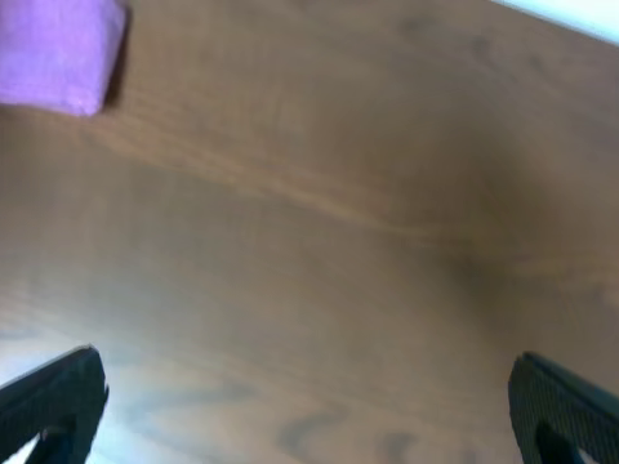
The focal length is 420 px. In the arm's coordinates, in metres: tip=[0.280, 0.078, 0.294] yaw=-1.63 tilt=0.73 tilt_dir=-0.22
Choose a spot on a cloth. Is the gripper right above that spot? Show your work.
Cloth: at (29, 49)
Spot straight below the gripper: (254, 361)
Offset right in the picture ≈ -0.227 m
Offset up in the picture ≈ 0.282 m
Picture right, in the arm's axes = (cos(yaw), sin(yaw)) = (cos(-1.63), sin(-1.63)) = (-0.059, -0.998)
Picture up, in the arm's axes = (-sin(yaw), cos(yaw)) = (0.998, -0.059)
Move = offset right × picture right + offset up × picture up = -0.227 × (-0.059, -0.998) + 0.282 × (0.998, -0.059) = (0.295, 0.210) m
Target = tip + move = (0.280, 0.078) + (0.295, 0.210) = (0.575, 0.288) m
Length of the move = √(0.295² + 0.210²) = 0.362 m
Lined up (within 0.02 m)? 0.362 ≥ 0.02, so no
